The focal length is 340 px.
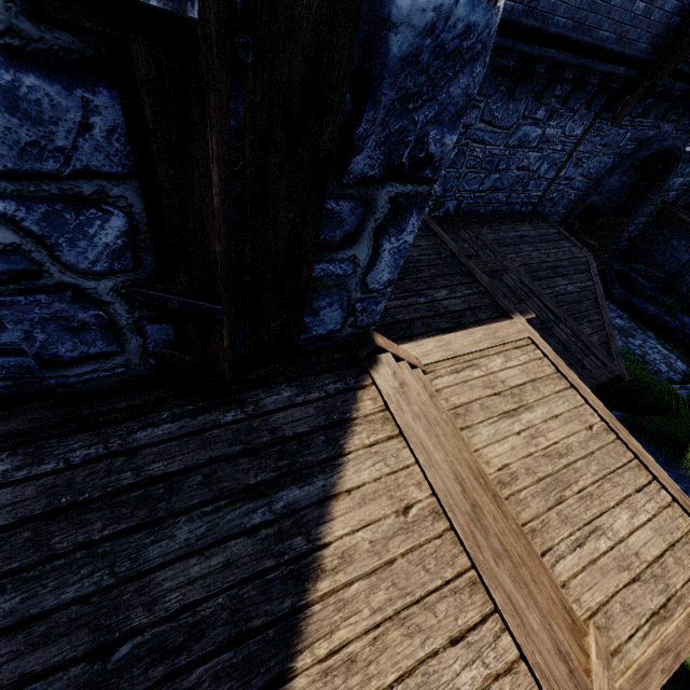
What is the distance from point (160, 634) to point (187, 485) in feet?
2.23

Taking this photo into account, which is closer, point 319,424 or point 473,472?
point 319,424

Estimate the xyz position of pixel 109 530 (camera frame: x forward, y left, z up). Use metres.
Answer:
(1.83, 1.25, -0.99)

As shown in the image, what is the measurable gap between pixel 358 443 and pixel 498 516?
46.4 inches

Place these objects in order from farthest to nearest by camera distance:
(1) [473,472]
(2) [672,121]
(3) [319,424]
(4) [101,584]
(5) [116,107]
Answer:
(2) [672,121] → (1) [473,472] → (3) [319,424] → (4) [101,584] → (5) [116,107]

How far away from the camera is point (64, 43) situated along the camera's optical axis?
1.04 meters

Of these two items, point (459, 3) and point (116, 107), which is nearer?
point (116, 107)

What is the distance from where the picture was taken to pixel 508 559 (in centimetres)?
215

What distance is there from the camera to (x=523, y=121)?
29.5ft

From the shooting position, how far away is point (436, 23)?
140cm

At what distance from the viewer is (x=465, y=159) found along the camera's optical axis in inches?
361

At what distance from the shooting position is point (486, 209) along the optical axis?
1112cm

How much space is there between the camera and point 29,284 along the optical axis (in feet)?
5.07

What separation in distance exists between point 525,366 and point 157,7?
433cm

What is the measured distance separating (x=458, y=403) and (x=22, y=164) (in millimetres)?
3529

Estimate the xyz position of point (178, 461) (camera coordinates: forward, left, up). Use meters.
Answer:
(2.12, 1.02, -0.72)

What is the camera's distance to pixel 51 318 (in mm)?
1717

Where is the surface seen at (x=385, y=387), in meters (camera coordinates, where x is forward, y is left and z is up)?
(2.78, -0.33, -0.34)

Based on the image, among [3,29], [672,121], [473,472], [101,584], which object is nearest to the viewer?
[3,29]

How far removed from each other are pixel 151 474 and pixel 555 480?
11.1 ft

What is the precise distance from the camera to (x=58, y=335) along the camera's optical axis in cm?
181

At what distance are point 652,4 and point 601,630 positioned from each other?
37.9ft
